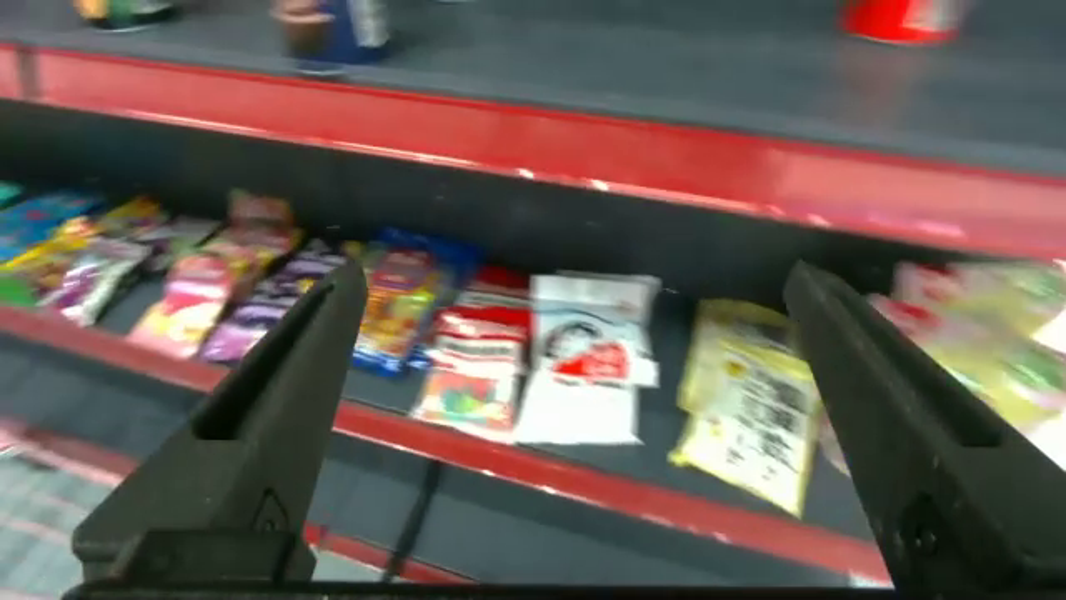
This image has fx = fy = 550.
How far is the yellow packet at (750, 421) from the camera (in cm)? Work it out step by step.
Actual size ≈ 13.0 cm
Edges: (699, 406), (815, 441)
Size in the image = √((815 − 699)² + (441 − 406)²) = 121 px
Distance = focal length × actual size ÷ size in the image = 550 × 13.0 ÷ 121 = 59.1 cm
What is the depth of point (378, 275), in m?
0.776
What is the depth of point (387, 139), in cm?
35.1
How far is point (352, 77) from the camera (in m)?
0.348
